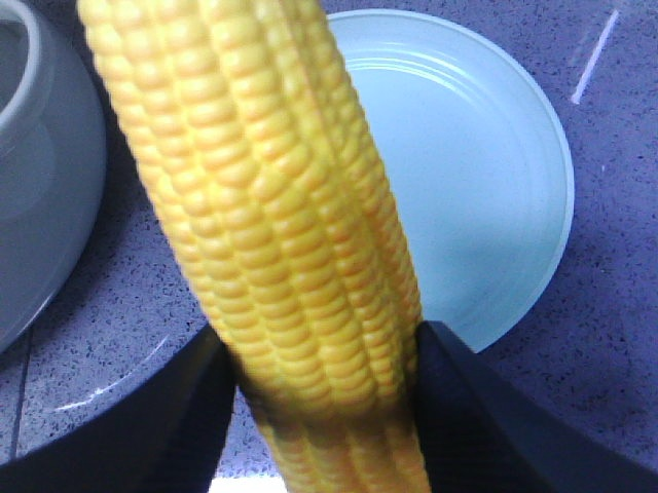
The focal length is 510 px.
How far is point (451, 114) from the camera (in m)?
0.272
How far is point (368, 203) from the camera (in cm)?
9.3
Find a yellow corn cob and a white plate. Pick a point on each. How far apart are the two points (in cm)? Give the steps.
Yellow corn cob: pixel (243, 123), depth ≈ 8.0 cm
White plate: pixel (467, 130), depth ≈ 26.8 cm
Difference across the image ≈ 9.3 cm
Depth difference = 26.8 - 8.0 = 18.8 cm
Straight-line distance = sqrt(difference across the image^2 + depth difference^2) = sqrt(9.3^2 + 18.8^2) = 21.0 cm
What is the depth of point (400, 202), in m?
0.262
